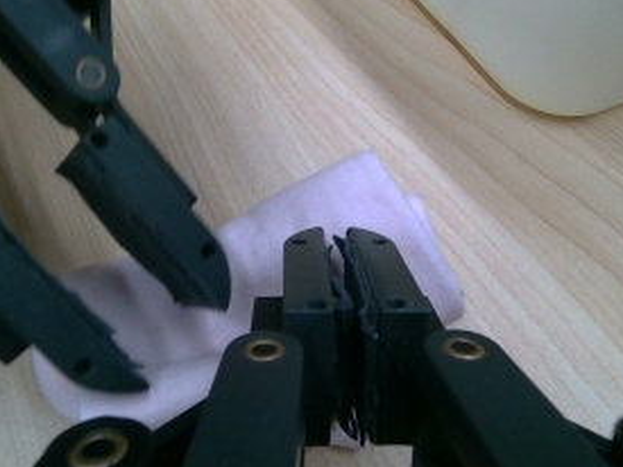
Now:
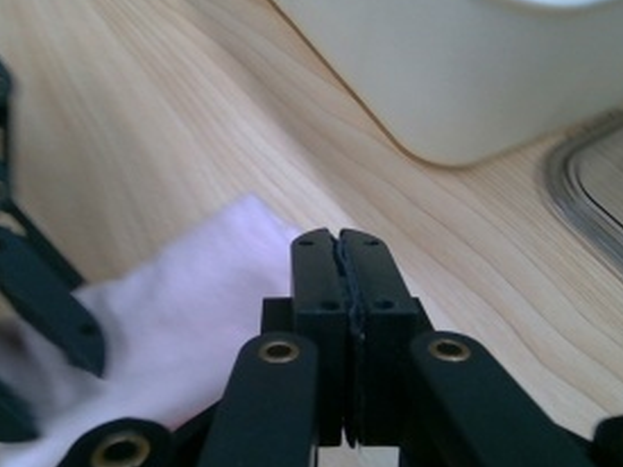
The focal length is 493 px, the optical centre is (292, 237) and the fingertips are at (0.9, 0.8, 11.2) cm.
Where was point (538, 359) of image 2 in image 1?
out of view
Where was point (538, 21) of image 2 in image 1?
out of view
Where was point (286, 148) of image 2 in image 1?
[372, 96]
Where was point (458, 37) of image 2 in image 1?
out of view
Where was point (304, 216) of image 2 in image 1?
[395, 172]
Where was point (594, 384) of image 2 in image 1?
out of view
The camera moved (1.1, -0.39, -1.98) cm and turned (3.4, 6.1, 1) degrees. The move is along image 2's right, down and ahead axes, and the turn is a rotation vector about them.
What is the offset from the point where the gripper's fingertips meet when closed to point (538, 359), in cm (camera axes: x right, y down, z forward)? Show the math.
Match in image 1: out of view, so can't triangulate
Depth: about 15.8 cm
Right of the camera = (x - centre x) * depth / focal length = (538 - 292) * 15.8 / 493 = 7.9 cm
Down from the camera = (y - centre y) * depth / focal length = (359 - 237) * 15.8 / 493 = 3.9 cm
Offset = (right, down, depth) - fingertips = (7.9, 3.9, 15.8) - (0.9, 0.8, 11.2) = (7.0, 3.1, 4.6) cm
Between the fingers? no
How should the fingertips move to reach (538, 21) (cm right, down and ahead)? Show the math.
Match in image 1: out of view, so can't triangulate
Depth: about 13.9 cm
Right of the camera = (x - centre x) * depth / focal length = (538 - 292) * 13.9 / 493 = 6.9 cm
Down from the camera = (y - centre y) * depth / focal length = (21 - 237) * 13.9 / 493 = -6.1 cm
Offset = (right, down, depth) - fingertips = (6.9, -6.1, 13.9) - (0.9, 0.8, 11.2) = (6.0, -6.9, 2.7) cm
Between the fingers? no
